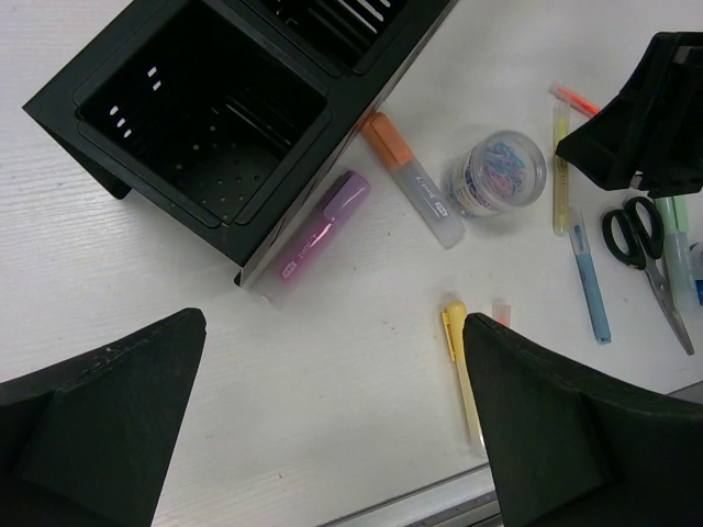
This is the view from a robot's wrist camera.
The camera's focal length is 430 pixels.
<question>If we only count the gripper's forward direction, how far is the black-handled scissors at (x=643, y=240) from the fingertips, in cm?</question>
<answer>19.1</answer>
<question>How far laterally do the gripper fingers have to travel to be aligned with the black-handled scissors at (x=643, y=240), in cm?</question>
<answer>right by 27.9</answer>
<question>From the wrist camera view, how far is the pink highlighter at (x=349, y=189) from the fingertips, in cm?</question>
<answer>18.3</answer>
